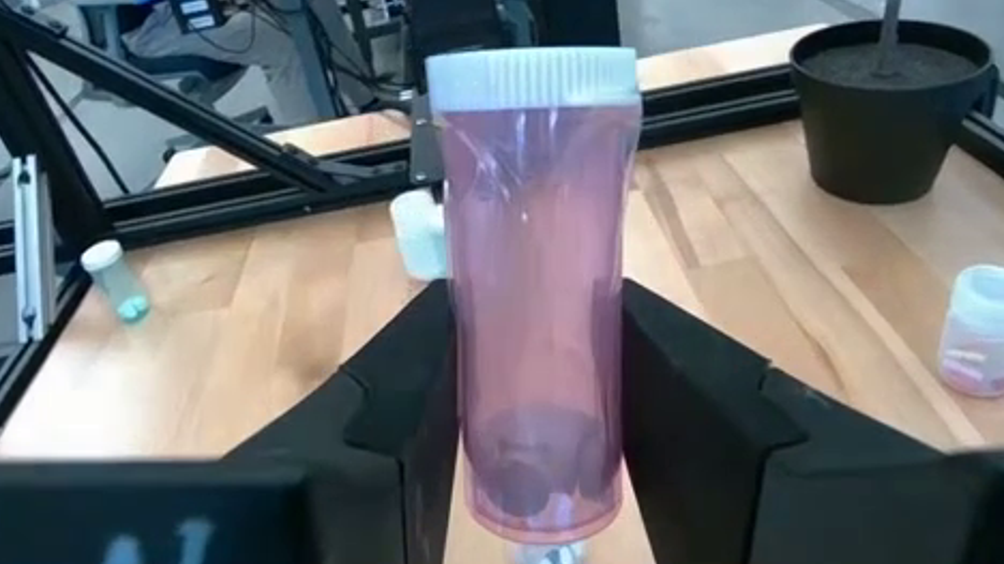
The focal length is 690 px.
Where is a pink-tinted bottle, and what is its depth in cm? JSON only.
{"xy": [535, 106], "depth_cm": 8.0}
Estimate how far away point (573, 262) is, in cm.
8.6
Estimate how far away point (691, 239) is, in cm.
49.6
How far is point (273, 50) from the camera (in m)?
1.92
